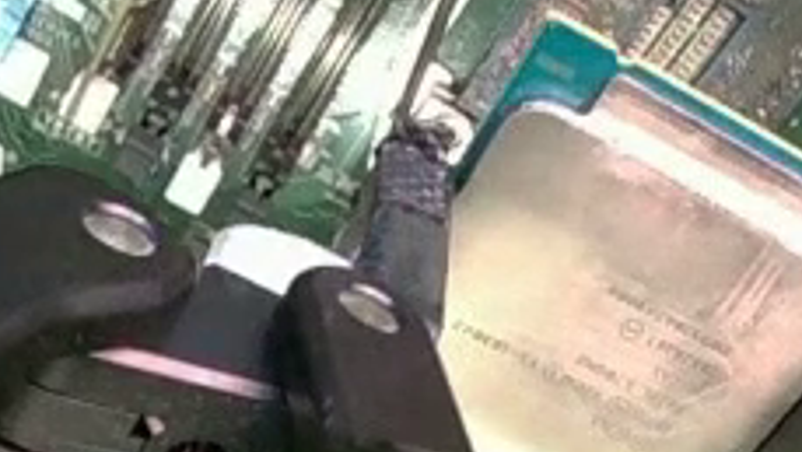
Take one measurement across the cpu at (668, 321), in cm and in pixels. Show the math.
Actual size ≈ 4.3 cm
Opposite edges: (452, 196), (798, 397)
Size in the image = sqrt((798 - 452)^2 + (397 - 196)^2) = 400 px
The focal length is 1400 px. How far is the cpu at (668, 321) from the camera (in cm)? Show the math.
Depth = focal length * actual size / size in the image = 1400 * 4.3 / 400 = 15.1 cm
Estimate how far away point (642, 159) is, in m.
0.13
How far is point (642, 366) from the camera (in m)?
0.15
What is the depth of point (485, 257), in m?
0.14
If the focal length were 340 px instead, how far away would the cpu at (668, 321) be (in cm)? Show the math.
Depth = focal length * actual size / size in the image = 340 * 4.3 / 400 = 3.7 cm
